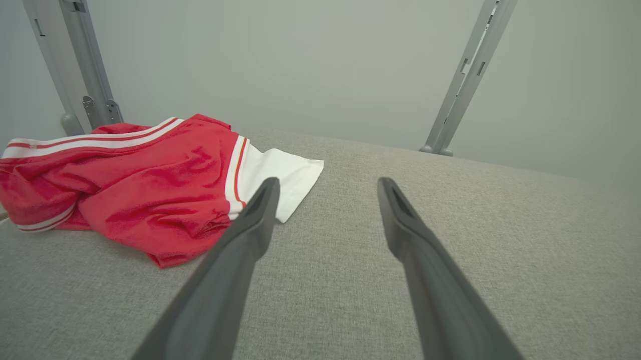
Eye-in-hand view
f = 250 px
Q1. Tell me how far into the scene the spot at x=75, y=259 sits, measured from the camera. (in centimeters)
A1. About 19.2 cm from the camera.

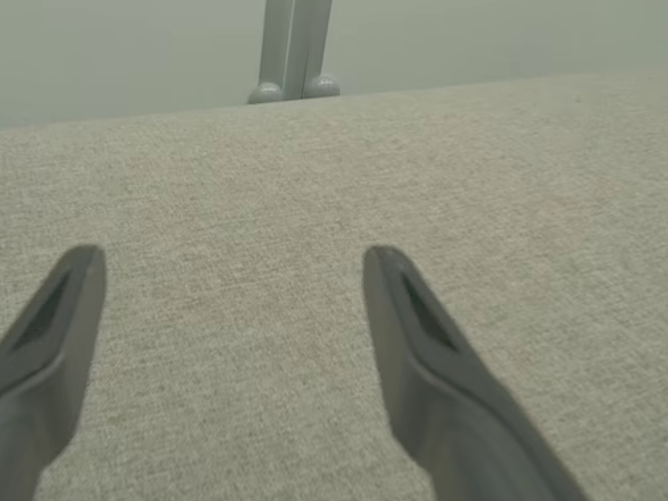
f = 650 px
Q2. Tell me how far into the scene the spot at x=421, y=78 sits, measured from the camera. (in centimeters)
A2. About 78.4 cm from the camera.

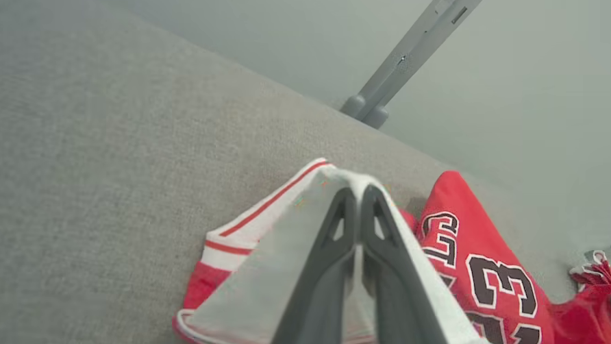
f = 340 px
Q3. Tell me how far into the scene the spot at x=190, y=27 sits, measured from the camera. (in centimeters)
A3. About 63.2 cm from the camera.

